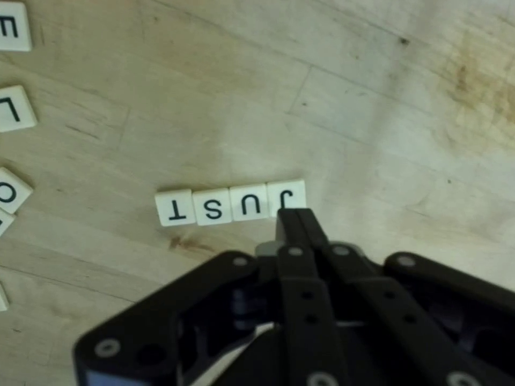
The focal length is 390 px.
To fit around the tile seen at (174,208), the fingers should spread 18 mm.
